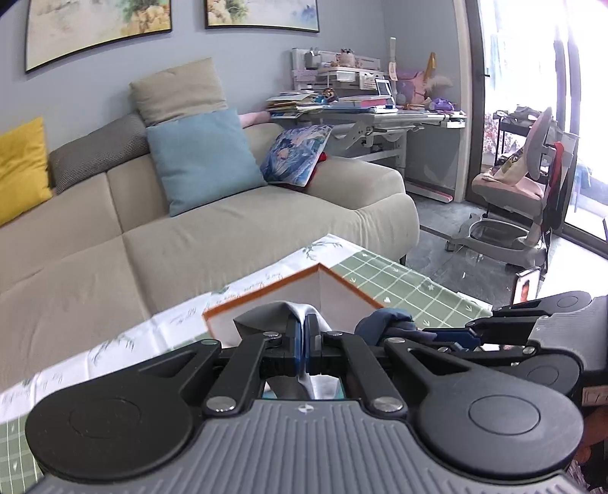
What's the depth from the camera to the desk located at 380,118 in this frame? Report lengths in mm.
1043 millimetres
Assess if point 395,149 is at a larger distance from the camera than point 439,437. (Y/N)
Y
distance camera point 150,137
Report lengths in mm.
959 millimetres
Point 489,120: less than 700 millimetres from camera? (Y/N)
N
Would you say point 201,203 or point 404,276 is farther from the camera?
Point 201,203
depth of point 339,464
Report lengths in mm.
43 millimetres
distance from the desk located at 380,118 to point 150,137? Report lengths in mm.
944 millimetres
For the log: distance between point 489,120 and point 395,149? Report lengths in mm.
780 millimetres
